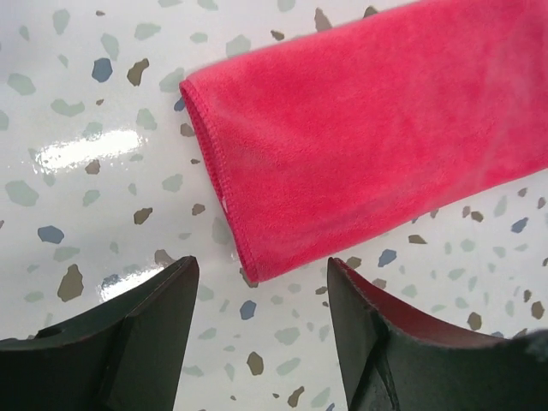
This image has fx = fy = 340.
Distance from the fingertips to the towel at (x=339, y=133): 13.5 cm.
